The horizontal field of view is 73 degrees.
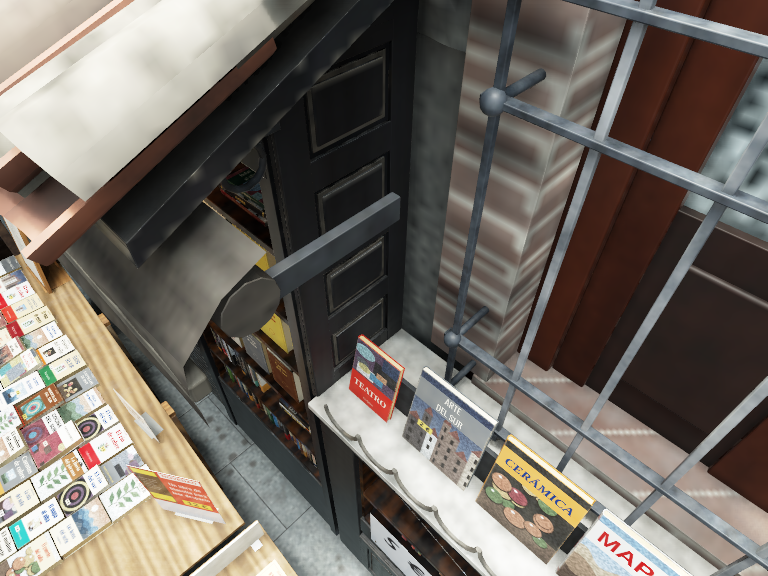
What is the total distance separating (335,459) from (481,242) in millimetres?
1102

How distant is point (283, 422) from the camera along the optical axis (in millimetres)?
2403

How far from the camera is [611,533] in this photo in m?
1.23

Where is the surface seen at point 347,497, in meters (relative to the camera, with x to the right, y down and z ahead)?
(-0.157, 0.902, 2.215)

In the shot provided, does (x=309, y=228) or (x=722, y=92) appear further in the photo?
(x=309, y=228)

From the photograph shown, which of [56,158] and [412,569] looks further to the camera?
[412,569]

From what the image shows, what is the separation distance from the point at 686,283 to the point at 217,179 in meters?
1.15

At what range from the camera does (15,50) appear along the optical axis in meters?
0.71

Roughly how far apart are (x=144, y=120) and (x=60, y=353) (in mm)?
2825

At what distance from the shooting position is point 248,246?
68.2 centimetres

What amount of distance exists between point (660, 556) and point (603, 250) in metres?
0.75

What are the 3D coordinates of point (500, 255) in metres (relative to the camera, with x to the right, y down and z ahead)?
(0.314, -0.088, 1.386)

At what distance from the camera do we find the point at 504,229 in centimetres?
132.4

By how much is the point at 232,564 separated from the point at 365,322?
124.4cm

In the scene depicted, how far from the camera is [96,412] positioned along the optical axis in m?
2.60

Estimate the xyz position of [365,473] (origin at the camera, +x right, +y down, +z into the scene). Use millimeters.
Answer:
(-70, 705, 1955)

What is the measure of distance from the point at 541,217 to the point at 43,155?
3.535ft

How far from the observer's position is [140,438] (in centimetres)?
252.5

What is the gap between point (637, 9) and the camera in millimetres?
700

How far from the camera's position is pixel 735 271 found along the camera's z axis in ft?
3.92

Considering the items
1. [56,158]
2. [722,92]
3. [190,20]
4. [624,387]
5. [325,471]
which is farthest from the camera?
[325,471]

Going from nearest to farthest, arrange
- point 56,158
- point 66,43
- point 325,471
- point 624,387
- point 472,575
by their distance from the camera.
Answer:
1. point 56,158
2. point 66,43
3. point 624,387
4. point 472,575
5. point 325,471

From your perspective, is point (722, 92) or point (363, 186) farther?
point (363, 186)
